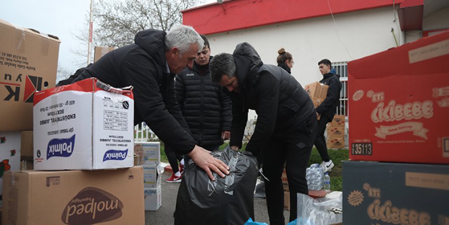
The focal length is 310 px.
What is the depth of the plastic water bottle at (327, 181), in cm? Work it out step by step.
Opposite edges: (327, 173), (327, 190)
Real span ~ 23.3 cm
Span in pixels = 190 - 173 = 17 px
Distance = focal length * real span / span in pixels = 310 * 23.3 / 17 = 424.9 cm
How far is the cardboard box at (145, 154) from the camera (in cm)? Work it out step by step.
Opposite edges: (134, 152), (160, 152)
Real span ~ 32.6 cm
Span in pixels = 160 - 134 = 26 px
Distance = focal length * real span / span in pixels = 310 * 32.6 / 26 = 388.7 cm
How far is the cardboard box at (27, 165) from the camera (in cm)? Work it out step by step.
Opposite edges: (20, 165), (33, 165)
Real span ~ 8.6 cm
Span in pixels = 33 - 20 = 13 px
Distance = focal length * real span / span in pixels = 310 * 8.6 / 13 = 205.1 cm
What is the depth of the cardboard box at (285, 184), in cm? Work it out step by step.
Opposite edges: (283, 174), (287, 192)
Real span ~ 22.7 cm
Span in pixels = sqrt((287 - 283)**2 + (192 - 174)**2) = 18 px
Distance = focal length * real span / span in pixels = 310 * 22.7 / 18 = 390.9 cm
